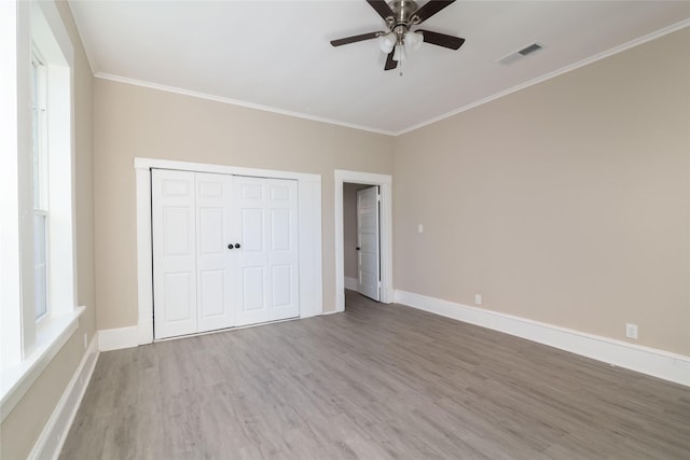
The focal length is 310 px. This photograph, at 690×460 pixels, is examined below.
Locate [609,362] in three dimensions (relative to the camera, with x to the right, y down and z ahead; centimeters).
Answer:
(252, 126, 291)

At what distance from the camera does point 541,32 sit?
2621 mm

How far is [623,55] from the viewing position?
9.30 ft

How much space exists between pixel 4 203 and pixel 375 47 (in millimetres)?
2796

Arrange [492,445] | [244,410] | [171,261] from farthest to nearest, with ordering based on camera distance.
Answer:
[171,261]
[244,410]
[492,445]

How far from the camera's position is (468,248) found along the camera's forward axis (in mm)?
4238

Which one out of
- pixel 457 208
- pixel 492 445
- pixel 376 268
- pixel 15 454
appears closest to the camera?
pixel 15 454

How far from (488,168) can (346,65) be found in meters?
2.23

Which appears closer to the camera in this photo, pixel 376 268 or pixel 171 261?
pixel 171 261

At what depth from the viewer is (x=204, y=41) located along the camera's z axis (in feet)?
8.91

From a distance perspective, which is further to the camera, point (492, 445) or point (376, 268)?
point (376, 268)

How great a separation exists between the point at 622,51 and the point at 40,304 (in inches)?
204

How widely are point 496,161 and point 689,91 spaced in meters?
1.67

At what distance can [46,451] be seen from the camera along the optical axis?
1.65m

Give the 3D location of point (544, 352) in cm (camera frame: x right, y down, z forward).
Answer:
(208, 128, 318)

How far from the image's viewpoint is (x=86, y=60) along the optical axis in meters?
2.91

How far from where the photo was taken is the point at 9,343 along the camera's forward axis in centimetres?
138

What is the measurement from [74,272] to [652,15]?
4943 millimetres

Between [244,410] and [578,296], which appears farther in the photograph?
[578,296]

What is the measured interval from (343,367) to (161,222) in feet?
8.65

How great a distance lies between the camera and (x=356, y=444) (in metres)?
1.86

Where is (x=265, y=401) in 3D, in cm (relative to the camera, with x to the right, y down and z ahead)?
(-61, 132, 235)

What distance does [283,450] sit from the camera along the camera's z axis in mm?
1816
